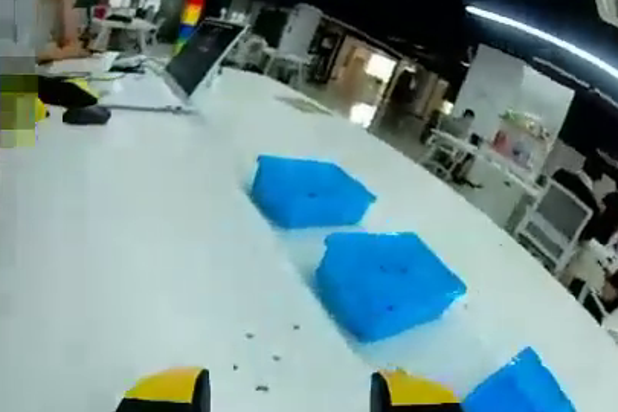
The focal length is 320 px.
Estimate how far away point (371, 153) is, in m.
1.012
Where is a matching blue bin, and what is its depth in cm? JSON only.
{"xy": [284, 188], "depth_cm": 44.5}
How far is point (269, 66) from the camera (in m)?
4.989
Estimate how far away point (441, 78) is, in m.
4.471
